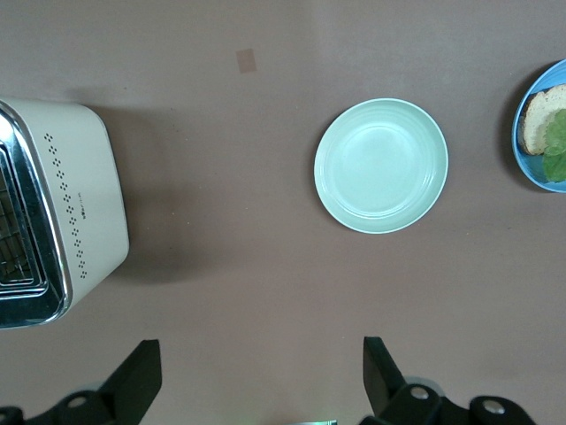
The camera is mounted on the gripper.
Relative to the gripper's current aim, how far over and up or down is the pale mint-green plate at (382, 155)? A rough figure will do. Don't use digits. sixteen centimetres to the right, twelve centimetres up
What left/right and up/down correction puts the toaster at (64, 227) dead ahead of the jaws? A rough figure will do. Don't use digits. twenty-three centimetres to the left, three centimetres up
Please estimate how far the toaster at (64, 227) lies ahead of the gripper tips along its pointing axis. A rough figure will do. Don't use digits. twenty-one centimetres
